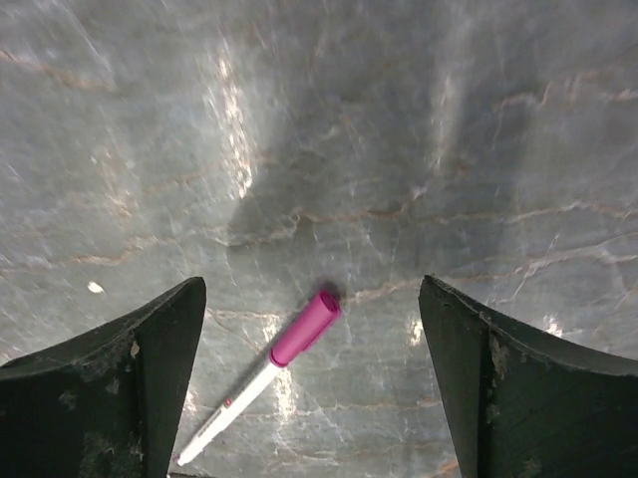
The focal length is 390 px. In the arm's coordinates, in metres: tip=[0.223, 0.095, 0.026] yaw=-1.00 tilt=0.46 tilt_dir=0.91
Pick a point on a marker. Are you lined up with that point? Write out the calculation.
Marker: pixel (322, 311)
Where the gripper would land: (317, 266)
Offset right in the image ≈ 0.004 m
Offset up in the image ≈ -0.017 m
Image right, in the arm's axes = (cos(yaw), sin(yaw)) = (cos(-1.00), sin(-1.00)) = (0.540, -0.841)
Image up, in the arm's axes = (-sin(yaw), cos(yaw)) = (0.841, 0.540)
Move = offset right * image right + offset up * image up = 0.004 * (0.540, -0.841) + (-0.017) * (0.841, 0.540) = (-0.012, -0.013) m
Target = tip + move = (0.223, 0.095) + (-0.012, -0.013) = (0.211, 0.082) m
Distance to move = sqrt((-0.012)^2 + (-0.013)^2) = 0.018 m
Lined up (within 0.02 m)? 0.018 < 0.02, so yes
